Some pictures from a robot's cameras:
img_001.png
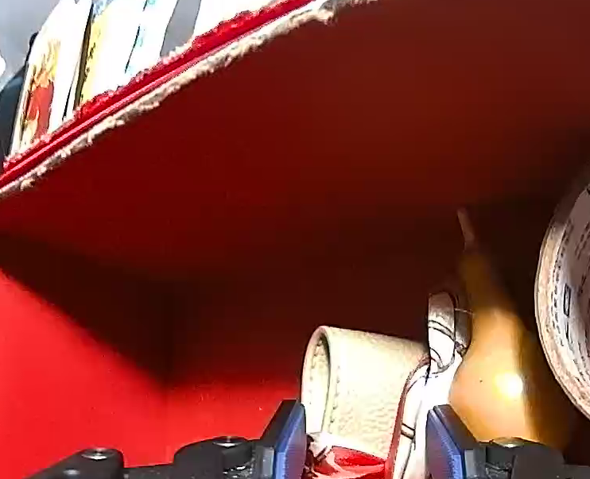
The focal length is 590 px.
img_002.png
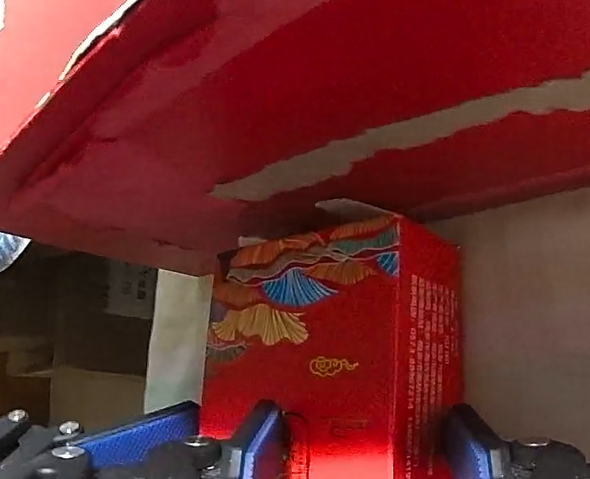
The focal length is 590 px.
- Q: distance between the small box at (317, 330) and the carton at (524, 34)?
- 8.6 centimeters
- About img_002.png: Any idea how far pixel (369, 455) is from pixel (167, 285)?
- 20.9 centimeters
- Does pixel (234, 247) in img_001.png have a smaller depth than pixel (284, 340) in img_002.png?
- no
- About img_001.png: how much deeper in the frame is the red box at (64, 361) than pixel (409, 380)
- 7.4 centimeters
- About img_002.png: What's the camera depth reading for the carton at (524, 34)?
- 9.2 centimeters
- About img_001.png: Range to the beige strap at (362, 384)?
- 17.5 centimeters
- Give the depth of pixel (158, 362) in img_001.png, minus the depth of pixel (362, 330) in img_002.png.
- 15.3 centimeters
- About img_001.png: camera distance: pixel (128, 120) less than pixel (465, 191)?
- yes
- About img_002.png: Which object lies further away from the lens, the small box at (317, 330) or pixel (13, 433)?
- pixel (13, 433)
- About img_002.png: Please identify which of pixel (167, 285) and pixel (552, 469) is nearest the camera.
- pixel (552, 469)
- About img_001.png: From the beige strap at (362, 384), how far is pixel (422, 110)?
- 8.5 centimeters
